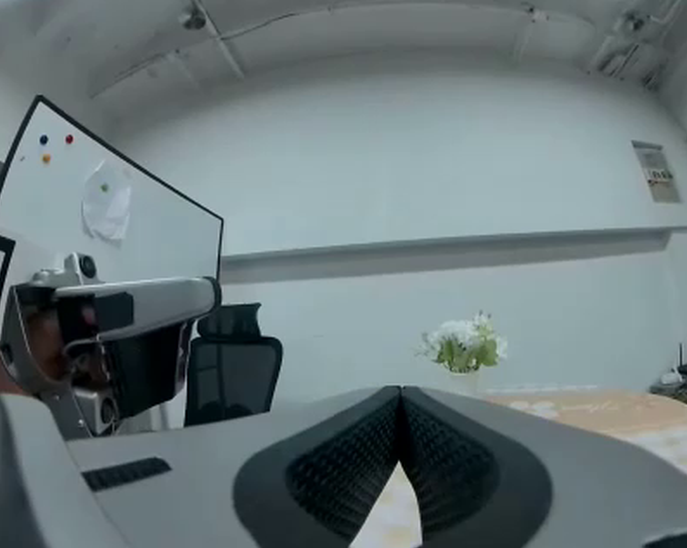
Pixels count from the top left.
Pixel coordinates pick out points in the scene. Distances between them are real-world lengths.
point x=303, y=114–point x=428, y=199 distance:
3.5 feet
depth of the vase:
1.4 feet
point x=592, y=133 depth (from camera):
3.9 feet
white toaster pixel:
No white toaster visible
